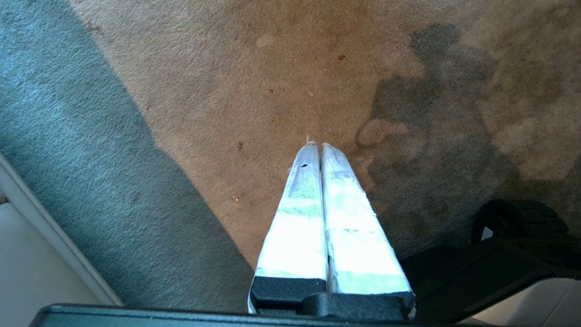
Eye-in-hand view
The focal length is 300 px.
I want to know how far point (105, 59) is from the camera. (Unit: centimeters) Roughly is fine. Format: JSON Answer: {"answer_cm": 48}
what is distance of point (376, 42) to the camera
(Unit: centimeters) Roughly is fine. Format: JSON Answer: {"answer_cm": 45}
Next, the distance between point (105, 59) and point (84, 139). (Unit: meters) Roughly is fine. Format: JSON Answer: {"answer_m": 0.14}
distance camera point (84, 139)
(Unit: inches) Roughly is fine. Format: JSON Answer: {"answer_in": 20}
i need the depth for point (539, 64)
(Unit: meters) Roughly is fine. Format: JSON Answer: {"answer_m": 0.45}
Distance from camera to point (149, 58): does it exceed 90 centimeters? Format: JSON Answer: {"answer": false}
